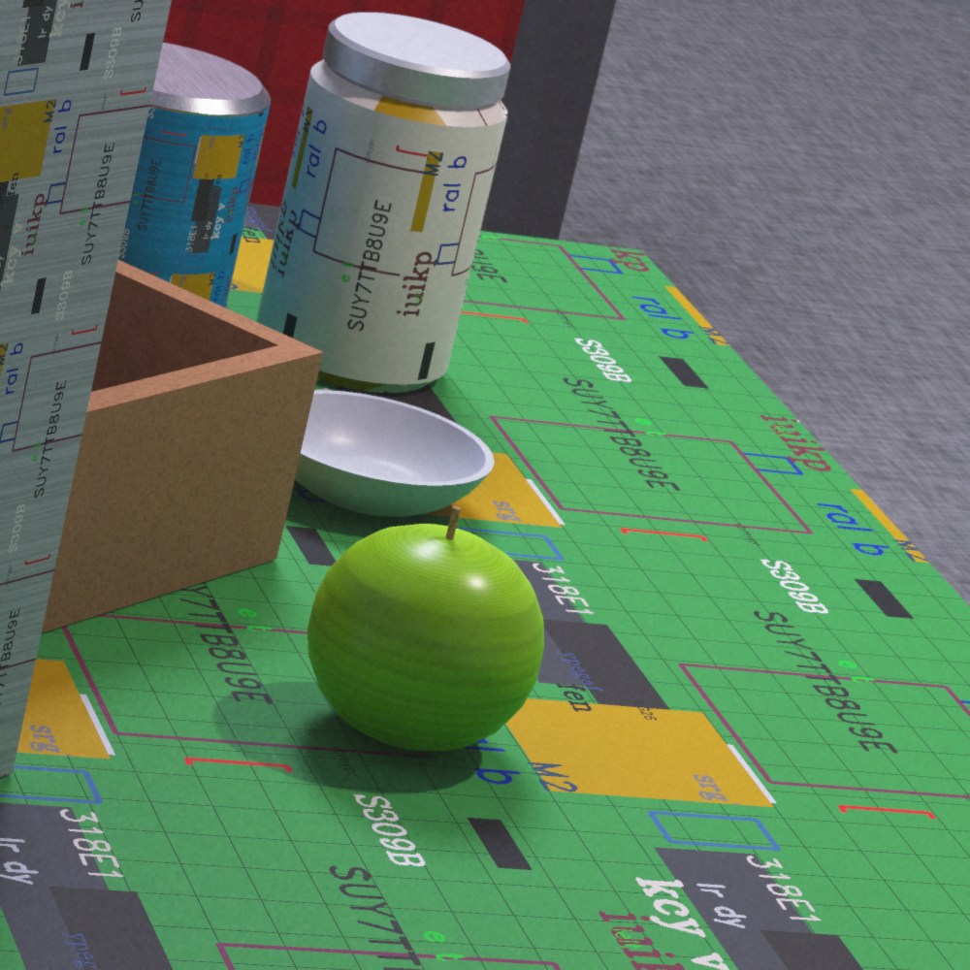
From the viewpoint, the jar at pixel (386, 199) is farther than the spot at (118, 735) by approximately 0.30m.
From the viewpoint, the spot at (688, 455) is farther than the spot at (408, 810) by approximately 0.35m.
From the viewpoint, the spot at (836, 20) is farther than the spot at (363, 295) by approximately 4.80m.
From the camera's viewpoint, the farther of the bowl at pixel (387, 456) and the spot at (271, 953) is the bowl at pixel (387, 456).
The bowl at pixel (387, 456) and the jar at pixel (386, 199) sit about 0.11m from each other.
